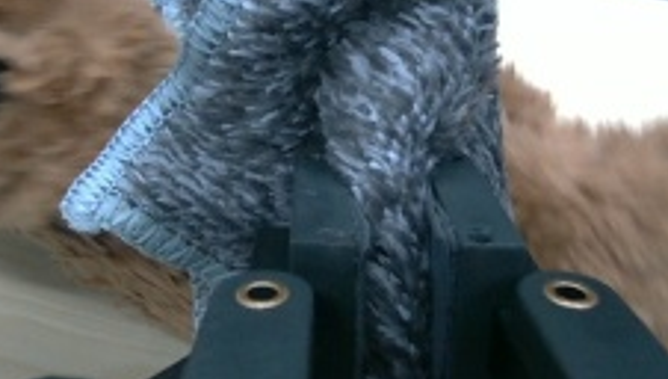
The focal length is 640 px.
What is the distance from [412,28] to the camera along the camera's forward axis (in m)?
0.085

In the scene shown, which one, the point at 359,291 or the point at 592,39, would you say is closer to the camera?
the point at 359,291

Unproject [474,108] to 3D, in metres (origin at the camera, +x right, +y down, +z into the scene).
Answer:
(0.020, -0.012, 0.092)

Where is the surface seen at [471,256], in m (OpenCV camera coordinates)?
(0.016, 0.008, 0.076)

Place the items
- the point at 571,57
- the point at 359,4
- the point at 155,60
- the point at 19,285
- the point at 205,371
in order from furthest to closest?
the point at 571,57, the point at 19,285, the point at 155,60, the point at 359,4, the point at 205,371

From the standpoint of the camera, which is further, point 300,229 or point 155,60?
point 155,60

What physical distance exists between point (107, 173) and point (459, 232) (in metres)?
0.051

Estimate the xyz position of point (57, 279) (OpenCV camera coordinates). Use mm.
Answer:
(-114, 37, 265)

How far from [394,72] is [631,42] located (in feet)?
1.181

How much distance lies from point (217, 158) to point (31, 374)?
19.2 cm

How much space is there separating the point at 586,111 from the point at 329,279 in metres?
0.313

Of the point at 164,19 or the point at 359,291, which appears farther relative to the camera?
the point at 164,19

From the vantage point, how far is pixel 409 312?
86mm

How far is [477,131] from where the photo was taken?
0.094 meters

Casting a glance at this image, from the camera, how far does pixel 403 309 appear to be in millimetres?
86

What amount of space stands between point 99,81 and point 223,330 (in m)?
0.066

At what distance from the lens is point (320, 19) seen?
0.083 meters

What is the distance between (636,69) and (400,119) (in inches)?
13.43

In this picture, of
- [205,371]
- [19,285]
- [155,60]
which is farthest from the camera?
[19,285]

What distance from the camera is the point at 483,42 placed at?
90 millimetres

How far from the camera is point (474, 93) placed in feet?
0.300

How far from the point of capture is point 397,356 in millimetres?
86

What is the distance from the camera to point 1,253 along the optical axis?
0.271 meters
